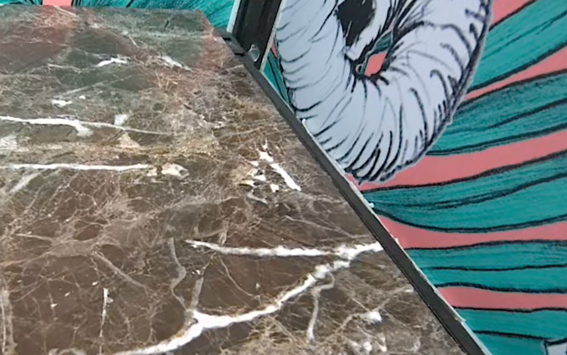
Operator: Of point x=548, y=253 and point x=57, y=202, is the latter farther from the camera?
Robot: No
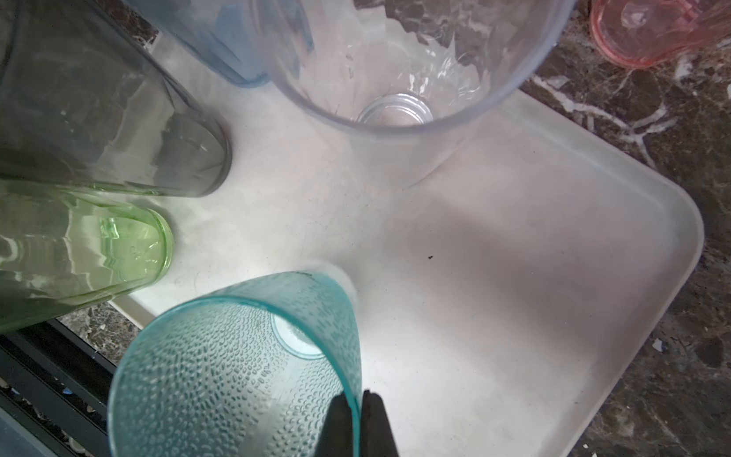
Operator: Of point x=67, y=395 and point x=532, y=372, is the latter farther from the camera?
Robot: No
